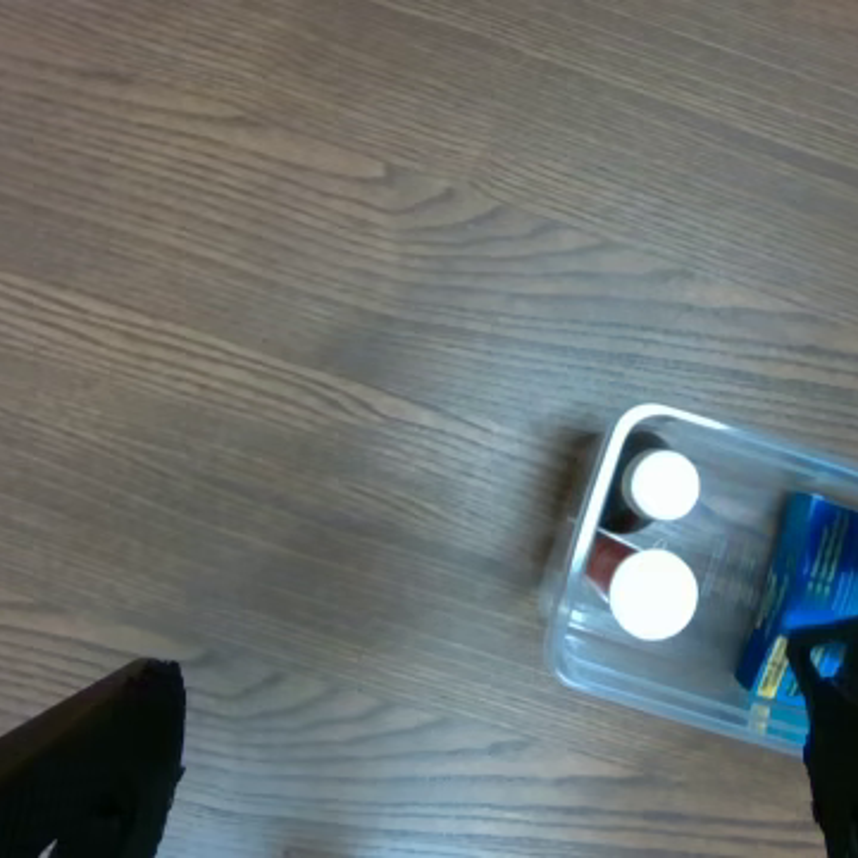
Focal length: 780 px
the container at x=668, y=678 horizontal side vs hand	right
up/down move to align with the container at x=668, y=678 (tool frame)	down by 0.247 m
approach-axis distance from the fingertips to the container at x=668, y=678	0.263 m
